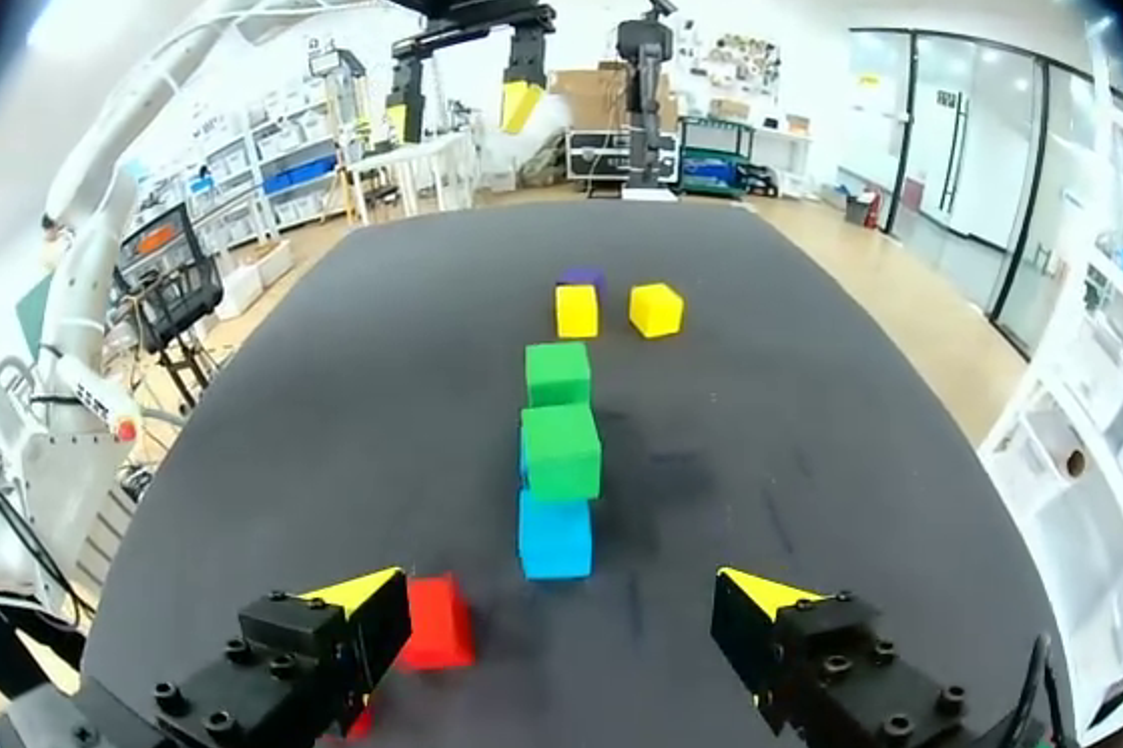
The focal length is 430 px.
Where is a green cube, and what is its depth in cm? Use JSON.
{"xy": [560, 436], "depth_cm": 16.8}
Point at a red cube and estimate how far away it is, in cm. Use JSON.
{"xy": [440, 642], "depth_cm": 13.7}
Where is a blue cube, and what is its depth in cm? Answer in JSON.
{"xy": [556, 546], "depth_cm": 17.0}
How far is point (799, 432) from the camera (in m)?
0.25
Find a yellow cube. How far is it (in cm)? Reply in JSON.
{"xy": [654, 305], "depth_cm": 30.6}
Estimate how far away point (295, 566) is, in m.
0.18
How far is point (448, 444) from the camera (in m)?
0.25
